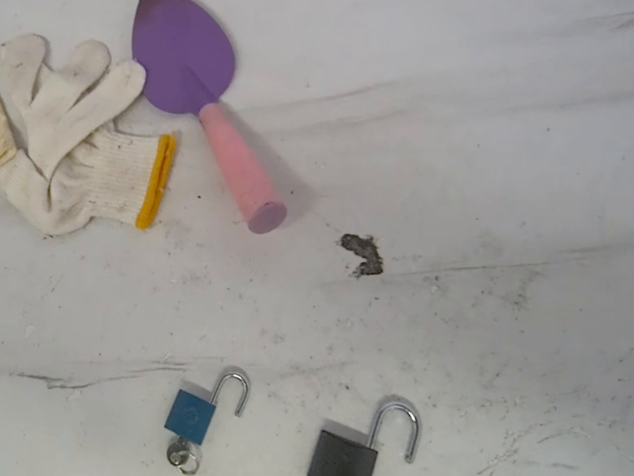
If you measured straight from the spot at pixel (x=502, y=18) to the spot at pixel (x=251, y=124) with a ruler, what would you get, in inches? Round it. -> 7
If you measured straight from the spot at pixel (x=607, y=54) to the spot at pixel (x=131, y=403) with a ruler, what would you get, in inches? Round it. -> 14
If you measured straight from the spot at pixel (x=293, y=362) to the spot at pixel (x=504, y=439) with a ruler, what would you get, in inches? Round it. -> 5
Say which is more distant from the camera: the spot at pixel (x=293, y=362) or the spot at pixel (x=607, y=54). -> spot at pixel (x=607, y=54)
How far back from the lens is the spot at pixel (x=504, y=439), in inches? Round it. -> 14
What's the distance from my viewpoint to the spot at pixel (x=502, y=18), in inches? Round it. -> 18
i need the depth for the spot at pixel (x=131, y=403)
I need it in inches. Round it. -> 13
